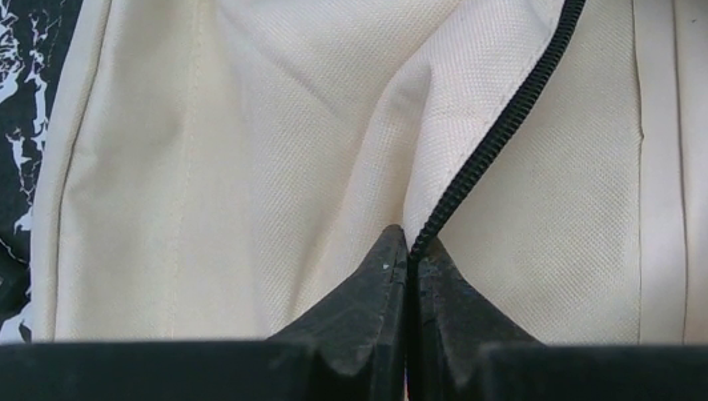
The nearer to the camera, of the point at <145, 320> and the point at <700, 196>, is the point at <700, 196>.
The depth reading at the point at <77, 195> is 0.202 metres.
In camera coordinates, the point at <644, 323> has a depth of 0.170 metres.
